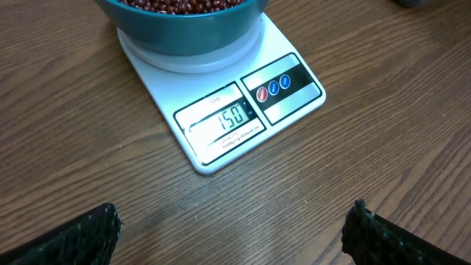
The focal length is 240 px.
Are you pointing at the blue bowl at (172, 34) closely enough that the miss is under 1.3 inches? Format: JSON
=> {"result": false}
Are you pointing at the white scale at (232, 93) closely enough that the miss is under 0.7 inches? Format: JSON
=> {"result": true}
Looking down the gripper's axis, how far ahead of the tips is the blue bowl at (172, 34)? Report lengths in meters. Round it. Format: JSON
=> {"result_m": 0.11}
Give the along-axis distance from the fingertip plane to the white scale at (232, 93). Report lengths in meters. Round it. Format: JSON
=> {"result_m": 0.15}
